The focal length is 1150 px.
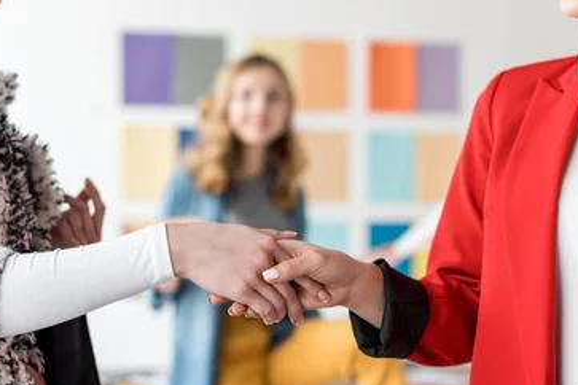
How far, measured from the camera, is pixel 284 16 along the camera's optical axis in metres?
4.93

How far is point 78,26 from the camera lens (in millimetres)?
4689

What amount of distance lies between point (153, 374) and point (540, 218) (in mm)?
2641

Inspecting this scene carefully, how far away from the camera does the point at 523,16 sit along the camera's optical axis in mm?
5246

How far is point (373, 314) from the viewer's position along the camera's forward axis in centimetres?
161

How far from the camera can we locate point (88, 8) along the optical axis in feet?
15.4

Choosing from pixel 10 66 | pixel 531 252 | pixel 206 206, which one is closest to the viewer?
pixel 531 252

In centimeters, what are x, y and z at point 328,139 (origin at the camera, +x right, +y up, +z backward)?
(17, 23, -499)

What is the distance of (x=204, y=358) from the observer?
11.3 ft

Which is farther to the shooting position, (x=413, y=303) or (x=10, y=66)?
(x=10, y=66)

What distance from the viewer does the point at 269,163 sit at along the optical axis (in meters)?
3.86

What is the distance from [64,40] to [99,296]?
3378mm

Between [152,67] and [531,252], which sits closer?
[531,252]

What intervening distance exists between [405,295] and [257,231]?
23 centimetres

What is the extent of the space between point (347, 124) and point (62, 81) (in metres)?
1.23

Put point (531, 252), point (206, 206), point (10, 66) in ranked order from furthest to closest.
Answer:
point (10, 66) → point (206, 206) → point (531, 252)

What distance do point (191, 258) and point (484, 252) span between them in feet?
1.32

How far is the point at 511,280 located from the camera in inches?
59.1

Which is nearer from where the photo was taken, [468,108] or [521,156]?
[521,156]

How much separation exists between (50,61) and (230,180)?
51.3 inches

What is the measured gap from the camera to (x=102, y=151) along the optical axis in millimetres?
4691

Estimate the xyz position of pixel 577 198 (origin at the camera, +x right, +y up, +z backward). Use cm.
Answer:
(38, -1, -152)

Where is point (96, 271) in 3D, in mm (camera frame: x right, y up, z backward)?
(-240, -98, -1432)
